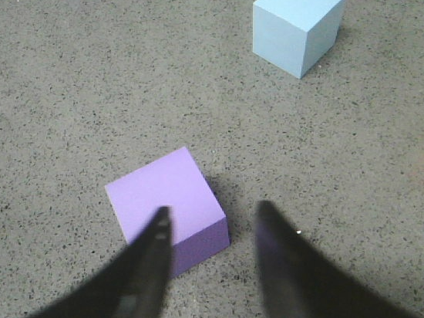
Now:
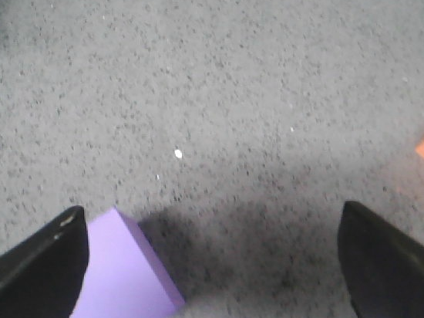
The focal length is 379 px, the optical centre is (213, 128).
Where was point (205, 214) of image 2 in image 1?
[249, 181]
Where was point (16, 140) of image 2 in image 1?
[109, 120]
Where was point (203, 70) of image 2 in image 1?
[254, 78]
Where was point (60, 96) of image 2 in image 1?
[143, 92]
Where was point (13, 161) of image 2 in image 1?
[105, 134]
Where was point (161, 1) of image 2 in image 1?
[224, 30]
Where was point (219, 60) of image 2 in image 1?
[267, 71]
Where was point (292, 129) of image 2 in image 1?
[324, 123]
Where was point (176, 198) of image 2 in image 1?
[227, 168]
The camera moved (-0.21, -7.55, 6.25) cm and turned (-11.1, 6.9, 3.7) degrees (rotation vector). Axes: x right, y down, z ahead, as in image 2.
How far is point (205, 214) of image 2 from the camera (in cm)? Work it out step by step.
Same point in image 1: (249, 181)
Lens distortion: small
Without the rotation = (249, 181) rotated by (11.1, -6.9, -3.7) degrees = (204, 106)
Disparity in y = 106 - 214 = -108 px
Pixels from centre = 106 - 128 = -22 px
Depth = (focal length × move down - pixels from centre × move ahead) / disparity = (379 × (-7.55) - (-22) × 6.25) / (-108) = (-2861.45 - (-137.5)) / (-108) = -2723.95 / (-108) = 25.2 cm
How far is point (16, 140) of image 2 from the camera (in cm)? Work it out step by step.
Same point in image 1: (109, 120)
Lens distortion: small
Without the rotation = (109, 120) rotated by (11.1, -6.9, -3.7) degrees = (52, 52)
Disparity in y = 52 - 140 = -88 px
Pixels from centre = 52 - 128 = -76 px
Depth = (focal length × move down - pixels from centre × move ahead) / disparity = (379 × (-7.55) - (-76) × 6.25) / (-88) = (-2861.45 - (-475)) / (-88) = -2386.45 / (-88) = 27.1 cm
